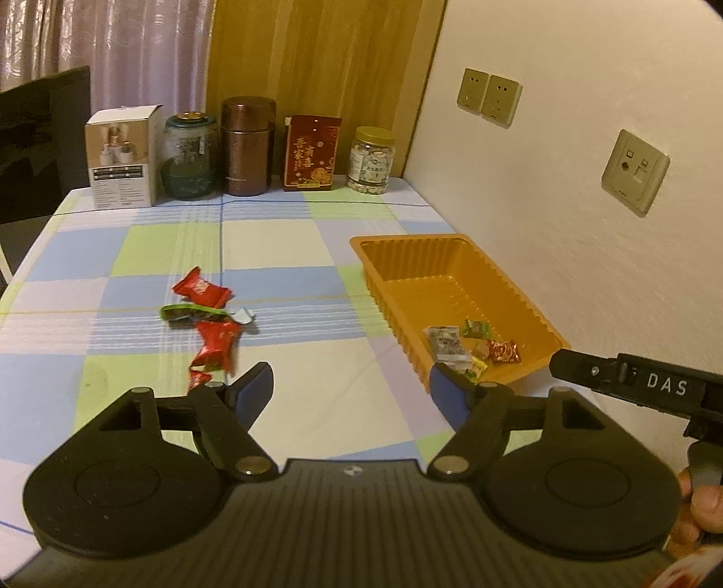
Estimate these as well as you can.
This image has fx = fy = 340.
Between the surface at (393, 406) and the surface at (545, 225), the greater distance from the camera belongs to the surface at (545, 225).
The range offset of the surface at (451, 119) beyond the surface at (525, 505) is 0.61 meters.
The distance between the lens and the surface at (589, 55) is 0.31 meters.
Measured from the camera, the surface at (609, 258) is 0.36 meters away.
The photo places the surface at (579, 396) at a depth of 0.08 meters.
